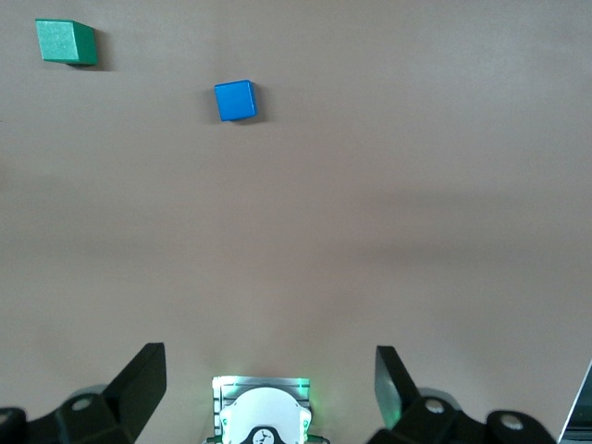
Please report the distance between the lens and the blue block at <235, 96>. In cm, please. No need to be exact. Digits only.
50
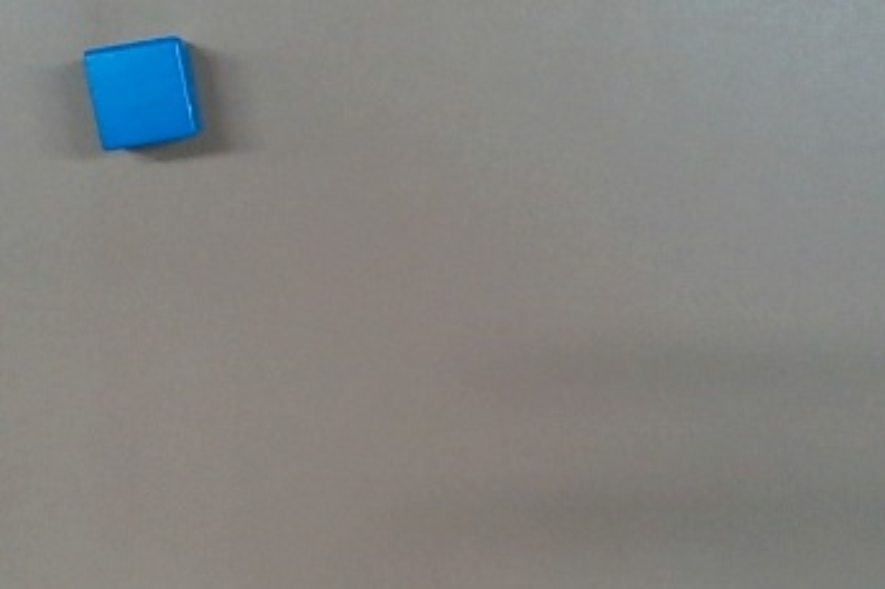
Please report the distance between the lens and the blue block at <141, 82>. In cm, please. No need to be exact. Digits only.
50
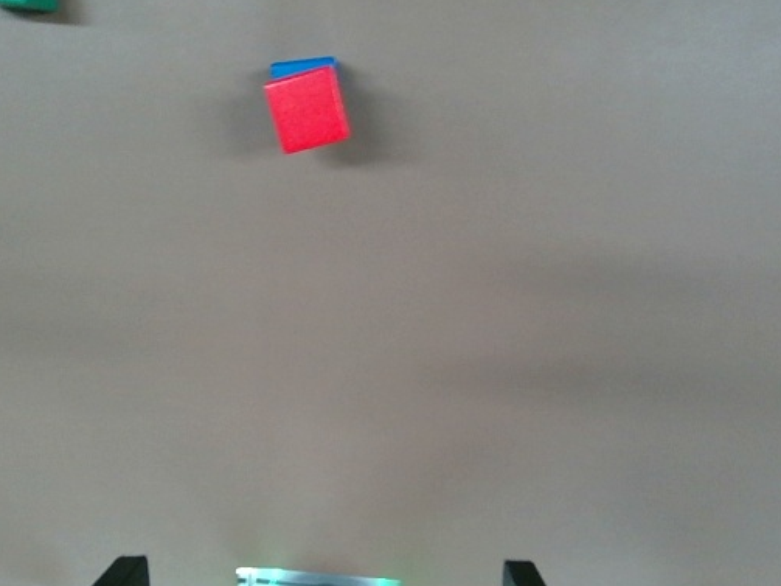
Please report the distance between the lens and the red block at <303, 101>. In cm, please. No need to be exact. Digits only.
42
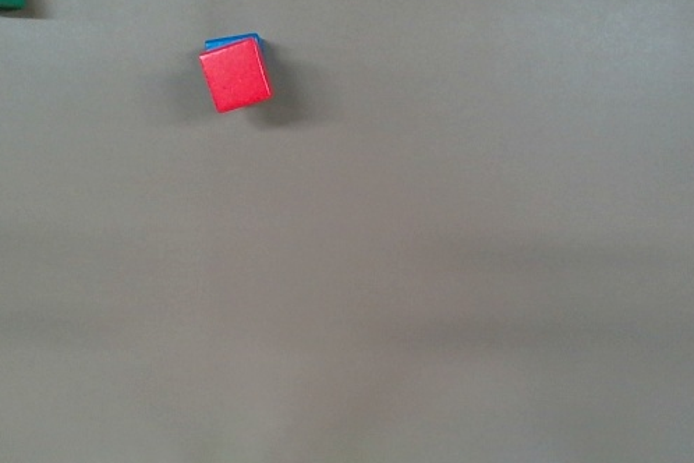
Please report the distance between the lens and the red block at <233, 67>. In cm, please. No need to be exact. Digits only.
45
